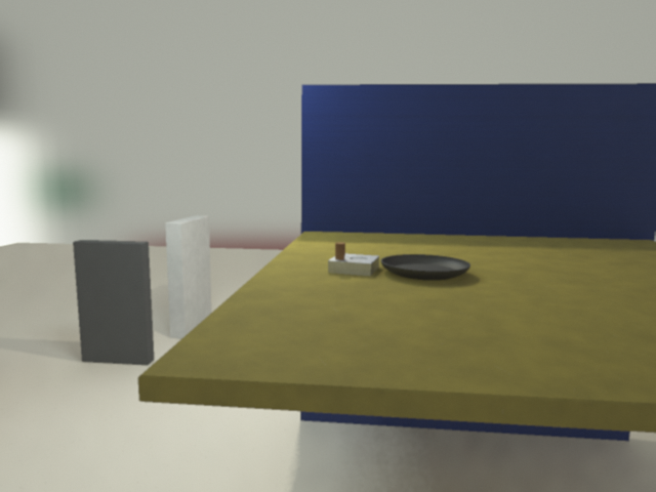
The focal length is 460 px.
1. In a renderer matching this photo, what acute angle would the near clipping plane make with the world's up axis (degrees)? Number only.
9
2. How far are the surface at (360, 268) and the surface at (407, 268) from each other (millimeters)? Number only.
118
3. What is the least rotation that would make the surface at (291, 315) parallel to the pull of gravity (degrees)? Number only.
90
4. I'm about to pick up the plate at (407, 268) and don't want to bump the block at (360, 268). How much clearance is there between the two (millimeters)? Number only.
10
